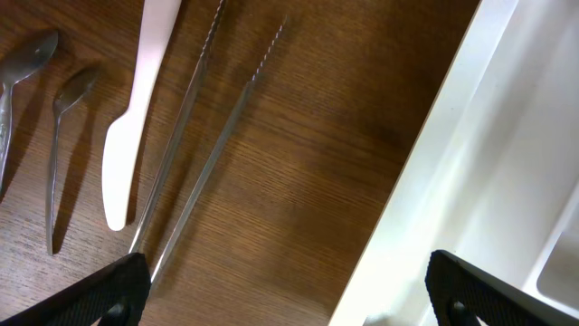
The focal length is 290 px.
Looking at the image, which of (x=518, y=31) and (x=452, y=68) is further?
(x=518, y=31)

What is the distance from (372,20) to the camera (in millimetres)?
195

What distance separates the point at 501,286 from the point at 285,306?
16.7 cm

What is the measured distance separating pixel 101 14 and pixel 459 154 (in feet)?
0.846

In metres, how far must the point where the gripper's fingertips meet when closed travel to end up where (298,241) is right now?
0.112

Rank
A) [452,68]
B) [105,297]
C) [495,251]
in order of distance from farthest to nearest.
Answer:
[495,251]
[452,68]
[105,297]

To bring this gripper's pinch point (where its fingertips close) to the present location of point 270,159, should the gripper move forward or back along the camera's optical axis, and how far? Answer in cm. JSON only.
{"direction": "forward", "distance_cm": 10.5}

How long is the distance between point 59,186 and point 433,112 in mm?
241

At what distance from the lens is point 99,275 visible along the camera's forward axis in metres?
0.076

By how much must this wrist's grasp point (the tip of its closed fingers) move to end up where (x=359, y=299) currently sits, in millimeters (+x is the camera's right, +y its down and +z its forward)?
(38, 39, 62)

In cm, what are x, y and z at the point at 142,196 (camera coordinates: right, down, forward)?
(-10.2, 2.2, 20.1)

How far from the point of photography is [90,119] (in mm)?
196

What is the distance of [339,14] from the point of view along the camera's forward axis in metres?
0.194

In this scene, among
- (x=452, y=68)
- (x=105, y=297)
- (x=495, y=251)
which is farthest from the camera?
(x=495, y=251)

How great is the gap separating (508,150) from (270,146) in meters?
0.164

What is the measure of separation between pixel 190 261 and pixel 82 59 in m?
0.154

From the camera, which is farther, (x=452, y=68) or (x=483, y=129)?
(x=483, y=129)

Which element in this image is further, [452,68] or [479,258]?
[479,258]

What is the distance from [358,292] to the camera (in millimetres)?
157

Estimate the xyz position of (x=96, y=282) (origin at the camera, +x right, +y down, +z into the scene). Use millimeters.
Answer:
(-48, 29, 72)

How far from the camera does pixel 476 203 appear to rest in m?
0.204

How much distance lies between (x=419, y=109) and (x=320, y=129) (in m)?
0.069

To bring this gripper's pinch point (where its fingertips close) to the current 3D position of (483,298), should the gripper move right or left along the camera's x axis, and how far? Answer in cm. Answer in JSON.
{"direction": "right", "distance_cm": 4.7}

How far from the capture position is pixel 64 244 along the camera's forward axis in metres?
0.203

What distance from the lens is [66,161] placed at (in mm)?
198

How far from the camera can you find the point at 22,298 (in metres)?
0.205

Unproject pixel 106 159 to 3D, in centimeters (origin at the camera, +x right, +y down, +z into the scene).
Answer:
(-12.4, -0.3, 19.6)
